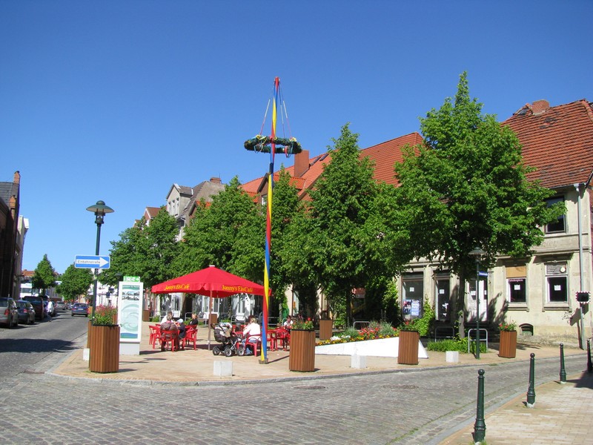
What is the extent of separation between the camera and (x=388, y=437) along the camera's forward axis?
816 centimetres

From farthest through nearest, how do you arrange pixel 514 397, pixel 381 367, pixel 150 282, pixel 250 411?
pixel 150 282 > pixel 381 367 > pixel 514 397 > pixel 250 411

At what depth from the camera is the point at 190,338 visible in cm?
2311

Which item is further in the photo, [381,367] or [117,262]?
[117,262]

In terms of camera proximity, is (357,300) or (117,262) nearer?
(357,300)

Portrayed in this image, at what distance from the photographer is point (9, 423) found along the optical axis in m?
8.09

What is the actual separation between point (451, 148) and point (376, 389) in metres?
11.9

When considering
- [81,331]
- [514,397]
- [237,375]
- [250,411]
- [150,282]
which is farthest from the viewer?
[150,282]

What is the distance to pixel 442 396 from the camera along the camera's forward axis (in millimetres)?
12008

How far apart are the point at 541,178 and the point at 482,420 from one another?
22951 millimetres

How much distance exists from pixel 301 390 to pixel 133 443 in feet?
19.3

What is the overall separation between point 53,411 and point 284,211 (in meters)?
23.1

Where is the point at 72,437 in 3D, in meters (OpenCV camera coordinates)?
(-2.81, 2.68, 7.40)

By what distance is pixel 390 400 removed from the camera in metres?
11.3

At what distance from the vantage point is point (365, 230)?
82.6ft

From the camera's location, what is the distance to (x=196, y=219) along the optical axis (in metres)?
41.8

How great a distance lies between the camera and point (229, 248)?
3659 cm

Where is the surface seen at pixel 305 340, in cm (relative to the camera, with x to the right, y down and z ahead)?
(22, 306, 1530)

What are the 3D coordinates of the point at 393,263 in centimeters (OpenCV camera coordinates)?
(389, 164, 2361)

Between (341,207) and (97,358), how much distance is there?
48.5ft

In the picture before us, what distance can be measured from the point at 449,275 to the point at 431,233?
34.3ft

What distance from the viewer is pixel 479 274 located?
830 inches

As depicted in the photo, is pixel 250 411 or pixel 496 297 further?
pixel 496 297
